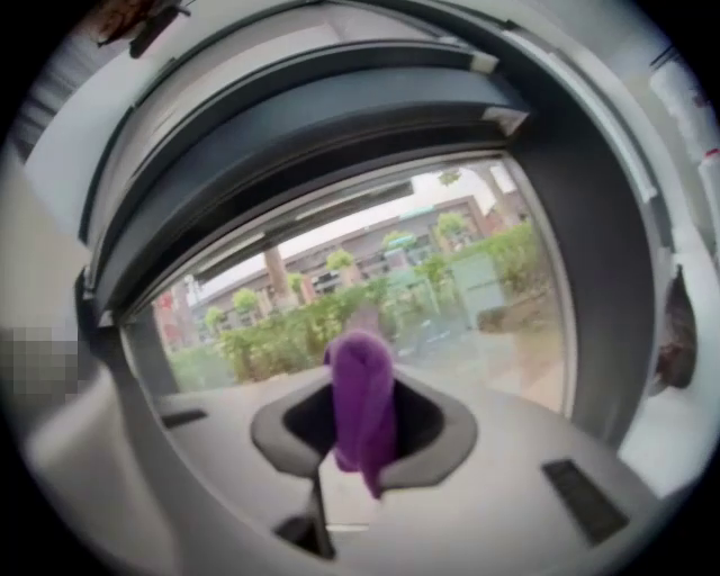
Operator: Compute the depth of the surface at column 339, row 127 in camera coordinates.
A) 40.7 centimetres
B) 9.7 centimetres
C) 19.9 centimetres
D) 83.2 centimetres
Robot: B)
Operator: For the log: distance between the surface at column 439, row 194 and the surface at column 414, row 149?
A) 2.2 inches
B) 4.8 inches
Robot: A)
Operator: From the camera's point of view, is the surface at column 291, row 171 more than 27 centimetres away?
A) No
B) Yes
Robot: A)
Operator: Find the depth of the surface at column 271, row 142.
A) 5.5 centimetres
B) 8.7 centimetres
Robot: B)
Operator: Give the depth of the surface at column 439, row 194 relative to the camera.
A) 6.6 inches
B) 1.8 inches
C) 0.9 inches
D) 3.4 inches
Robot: A)
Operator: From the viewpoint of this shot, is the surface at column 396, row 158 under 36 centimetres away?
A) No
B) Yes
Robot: B)
